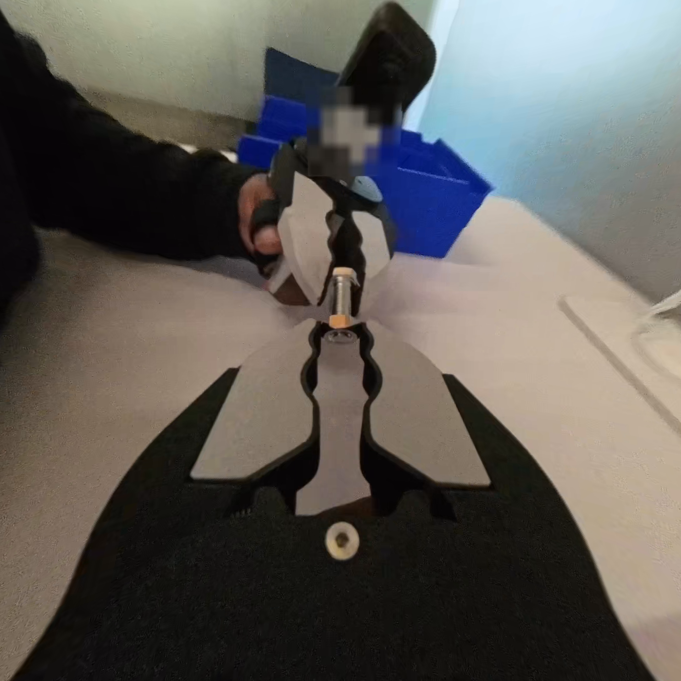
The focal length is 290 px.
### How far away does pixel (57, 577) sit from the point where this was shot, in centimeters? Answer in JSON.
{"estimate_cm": 12.9}

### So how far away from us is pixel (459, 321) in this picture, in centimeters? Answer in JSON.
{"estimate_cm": 31.2}

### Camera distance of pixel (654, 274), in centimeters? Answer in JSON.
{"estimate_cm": 43.6}

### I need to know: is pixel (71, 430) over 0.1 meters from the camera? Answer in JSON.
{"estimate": true}

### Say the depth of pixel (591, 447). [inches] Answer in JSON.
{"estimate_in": 9.0}

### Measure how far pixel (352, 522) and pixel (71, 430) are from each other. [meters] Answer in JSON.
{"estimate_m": 0.203}

